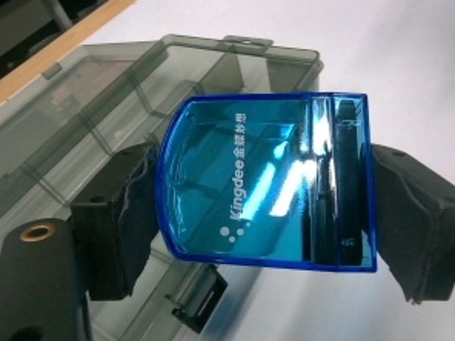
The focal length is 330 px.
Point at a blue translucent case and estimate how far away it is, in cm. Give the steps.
Position in the image: (265, 195)
Opposite edges: (157, 182), (372, 182)
Size in pixels = 372 − 157 = 215 px
Physical size ≈ 6.1 cm
Distance = focal length × physical size ÷ size in pixels = 330 × 6.1 ÷ 215 = 9.4 cm
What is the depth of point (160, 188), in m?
0.097
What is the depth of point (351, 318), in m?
0.149
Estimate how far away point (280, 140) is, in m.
0.098
